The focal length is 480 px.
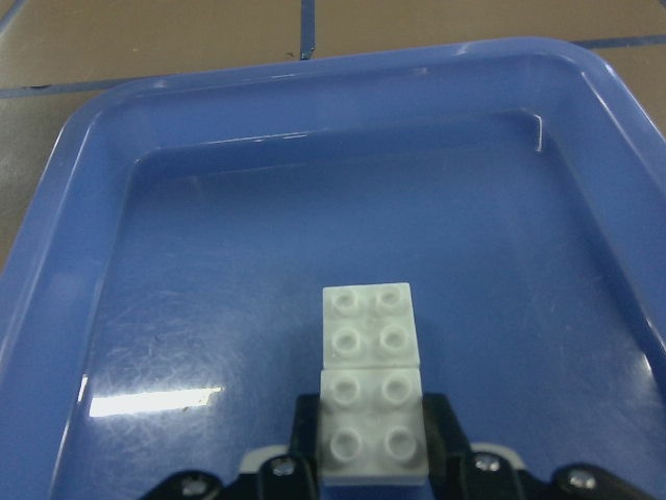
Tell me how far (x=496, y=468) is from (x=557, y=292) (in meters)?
0.10

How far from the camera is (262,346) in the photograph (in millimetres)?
188

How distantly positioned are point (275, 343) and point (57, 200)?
114mm

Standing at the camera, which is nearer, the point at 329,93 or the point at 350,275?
the point at 350,275

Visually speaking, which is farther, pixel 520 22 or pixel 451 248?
pixel 520 22

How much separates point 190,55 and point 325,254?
0.19 metres

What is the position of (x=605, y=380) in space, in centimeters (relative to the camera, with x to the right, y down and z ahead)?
(9.5, 4.6, 16.8)

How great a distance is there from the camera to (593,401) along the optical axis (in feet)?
0.54

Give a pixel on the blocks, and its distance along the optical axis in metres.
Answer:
(370,355), 0.159 metres

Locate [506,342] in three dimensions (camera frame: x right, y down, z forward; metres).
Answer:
(0.064, 0.034, 0.180)

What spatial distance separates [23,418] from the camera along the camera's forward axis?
0.17 metres

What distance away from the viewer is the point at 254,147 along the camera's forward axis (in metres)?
0.26

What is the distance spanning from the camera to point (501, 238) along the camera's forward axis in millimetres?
210

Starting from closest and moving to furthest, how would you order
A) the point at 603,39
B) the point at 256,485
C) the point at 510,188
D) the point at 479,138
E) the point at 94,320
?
the point at 256,485 → the point at 94,320 → the point at 510,188 → the point at 479,138 → the point at 603,39

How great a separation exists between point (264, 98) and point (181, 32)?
0.14 meters

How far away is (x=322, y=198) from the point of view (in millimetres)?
232

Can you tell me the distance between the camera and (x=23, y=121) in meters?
0.29

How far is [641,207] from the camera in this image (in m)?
0.19
